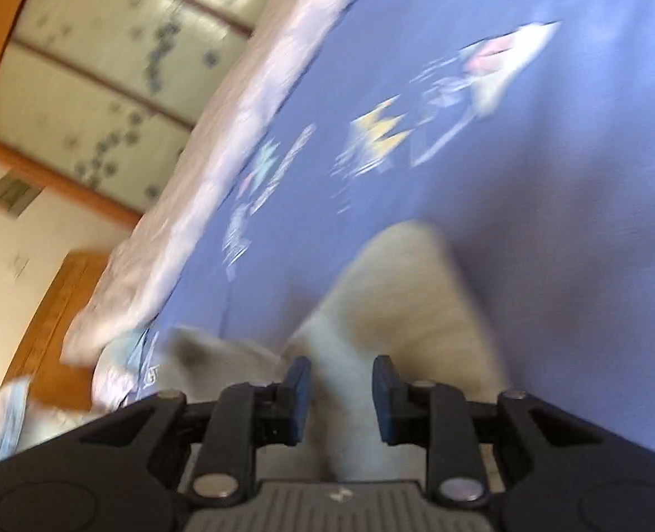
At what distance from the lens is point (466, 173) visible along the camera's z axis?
253 mm

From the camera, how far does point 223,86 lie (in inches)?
56.67

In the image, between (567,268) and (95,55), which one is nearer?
(567,268)

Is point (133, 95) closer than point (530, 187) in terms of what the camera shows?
No

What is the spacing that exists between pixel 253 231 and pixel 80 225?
6.642ft

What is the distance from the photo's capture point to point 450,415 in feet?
0.261

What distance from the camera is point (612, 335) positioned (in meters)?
0.129

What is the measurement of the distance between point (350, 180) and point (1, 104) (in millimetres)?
2658

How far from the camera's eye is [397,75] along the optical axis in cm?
42.2

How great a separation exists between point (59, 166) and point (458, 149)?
261.6 centimetres

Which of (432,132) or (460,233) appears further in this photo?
(432,132)

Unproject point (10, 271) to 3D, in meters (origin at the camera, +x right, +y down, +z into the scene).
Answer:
(-1.526, 0.023, 1.582)

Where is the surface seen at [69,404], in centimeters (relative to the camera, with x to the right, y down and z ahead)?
(-92.1, 49.0, 121.9)

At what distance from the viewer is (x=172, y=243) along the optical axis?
103.7cm

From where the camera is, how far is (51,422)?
896 millimetres

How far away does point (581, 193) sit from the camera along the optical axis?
0.549ft

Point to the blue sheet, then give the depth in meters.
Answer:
[626, 188], 0.145 meters

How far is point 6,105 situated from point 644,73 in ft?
9.416
